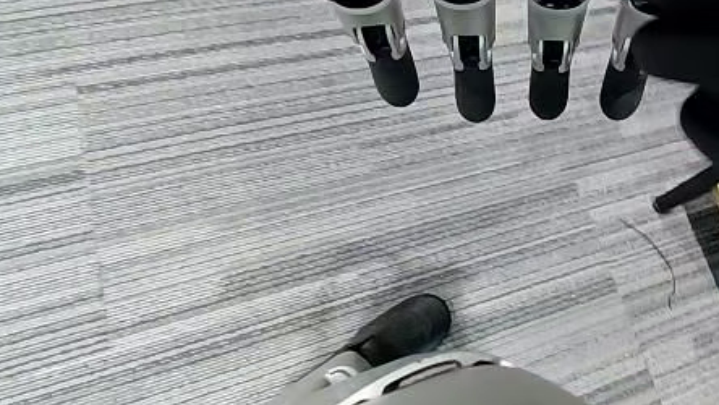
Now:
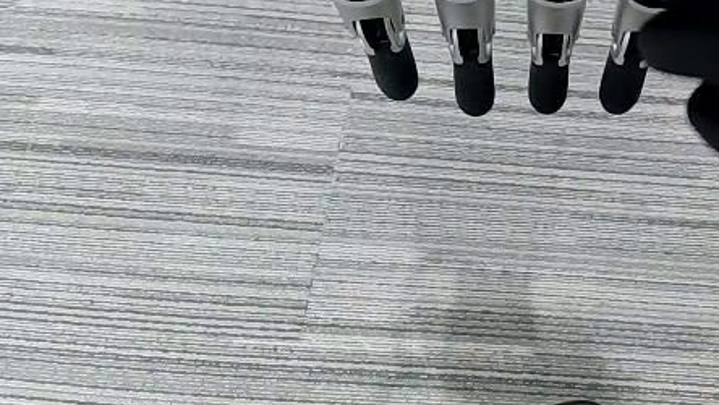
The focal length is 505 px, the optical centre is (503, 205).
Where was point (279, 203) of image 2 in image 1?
[33, 225]
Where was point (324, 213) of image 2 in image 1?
[90, 219]
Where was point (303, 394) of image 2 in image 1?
[134, 394]
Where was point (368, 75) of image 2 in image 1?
[90, 65]
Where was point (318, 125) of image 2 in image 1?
[48, 132]
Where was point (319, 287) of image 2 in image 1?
[113, 292]
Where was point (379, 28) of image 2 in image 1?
on the gripper
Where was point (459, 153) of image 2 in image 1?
[222, 119]
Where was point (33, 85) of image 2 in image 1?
out of view
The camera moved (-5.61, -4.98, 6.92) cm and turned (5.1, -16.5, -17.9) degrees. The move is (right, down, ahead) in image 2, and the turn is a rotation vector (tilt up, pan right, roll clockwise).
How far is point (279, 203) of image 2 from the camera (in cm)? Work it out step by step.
In image 1: (33, 225)
Lens distortion: small
Without the rotation = (33, 225) rotated by (-5.1, 16.5, 17.9) degrees = (258, 163)
Disparity in y = 163 - 203 = -40 px
Pixels from centre = 163 - 205 = -42 px
Depth = (focal length * move down - pixels from centre * move ahead) / disparity = (505 * (-4.98) - (-42) * 6.92) / (-40) = (-2514.9 - (-290.64)) / (-40) = -2224.26 / (-40) = 55.6 cm
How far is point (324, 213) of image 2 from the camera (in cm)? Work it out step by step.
In image 1: (90, 219)
Lens distortion: small
Without the rotation = (90, 219) rotated by (-5.1, 16.5, 17.9) degrees = (296, 171)
Disparity in y = 171 - 213 = -42 px
Pixels from centre = 171 - 205 = -34 px
Depth = (focal length * move down - pixels from centre * move ahead) / disparity = (505 * (-4.98) - (-34) * 6.92) / (-42) = (-2514.9 - (-235.28)) / (-42) = -2279.62 / (-42) = 54.3 cm
